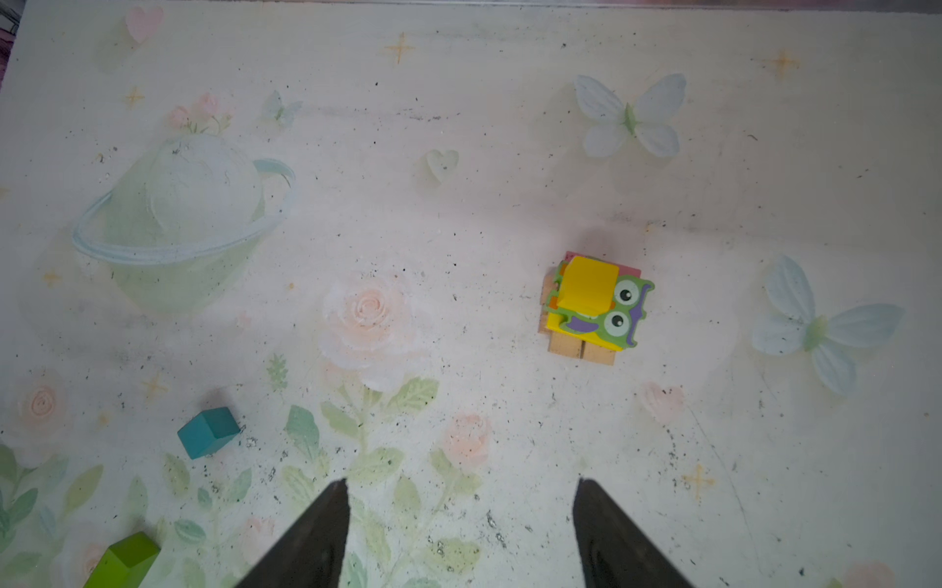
Operator: Shifting my gaze from the yellow block at pixel (x=587, y=288) to the teal block at pixel (x=211, y=429) in this shot, do my eyes move left or right?
Robot: left
Operator: Filling the blank in 'the teal block at pixel (x=211, y=429) is to the ___ of the yellow block at pixel (x=587, y=288)', which word makes it true, left or right?
Robot: left
Operator: Ranking the objects by how close they appear to the image's bottom edge, closest first, does the teal block at pixel (x=211, y=429) rank above the yellow block at pixel (x=587, y=288)?
Robot: yes
